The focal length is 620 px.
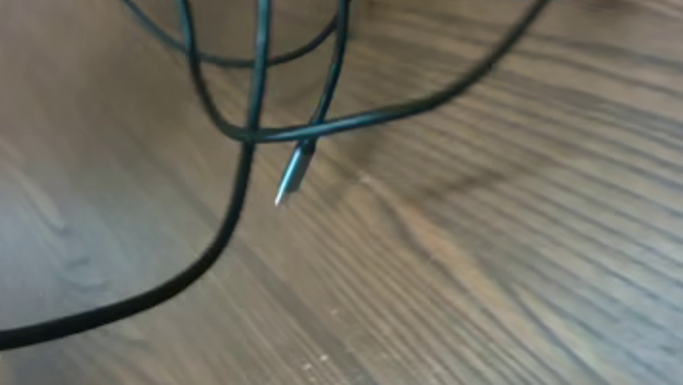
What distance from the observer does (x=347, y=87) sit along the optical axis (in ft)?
1.061

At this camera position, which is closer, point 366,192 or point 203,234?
point 366,192

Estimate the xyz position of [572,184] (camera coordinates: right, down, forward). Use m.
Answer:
(0.091, -0.003, 0.242)

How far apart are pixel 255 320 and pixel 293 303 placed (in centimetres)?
2.8

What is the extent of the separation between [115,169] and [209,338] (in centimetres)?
15.6

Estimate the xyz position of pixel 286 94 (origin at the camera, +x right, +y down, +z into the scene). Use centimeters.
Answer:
(-3.1, -5.4, 35.0)

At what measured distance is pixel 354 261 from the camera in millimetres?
297

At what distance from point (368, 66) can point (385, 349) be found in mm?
141

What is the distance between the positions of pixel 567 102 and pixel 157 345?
26.7 centimetres

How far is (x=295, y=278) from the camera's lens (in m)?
0.317

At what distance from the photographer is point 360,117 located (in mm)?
272

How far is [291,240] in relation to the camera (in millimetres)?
324

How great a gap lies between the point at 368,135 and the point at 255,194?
3.05 inches

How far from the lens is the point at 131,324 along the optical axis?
39.0 centimetres

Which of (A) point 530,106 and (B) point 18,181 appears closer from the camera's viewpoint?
(A) point 530,106

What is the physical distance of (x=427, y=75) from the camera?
29.5cm

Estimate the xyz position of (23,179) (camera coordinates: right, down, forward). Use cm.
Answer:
(-25.8, -1.0, 51.3)

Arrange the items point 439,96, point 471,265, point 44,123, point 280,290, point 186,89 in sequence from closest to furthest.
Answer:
point 471,265 < point 439,96 < point 280,290 < point 186,89 < point 44,123

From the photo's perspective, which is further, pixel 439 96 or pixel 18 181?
pixel 18 181

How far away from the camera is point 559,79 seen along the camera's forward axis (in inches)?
10.05

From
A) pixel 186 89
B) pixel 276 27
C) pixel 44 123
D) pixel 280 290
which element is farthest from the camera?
pixel 44 123

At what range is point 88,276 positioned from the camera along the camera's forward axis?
1.406 feet
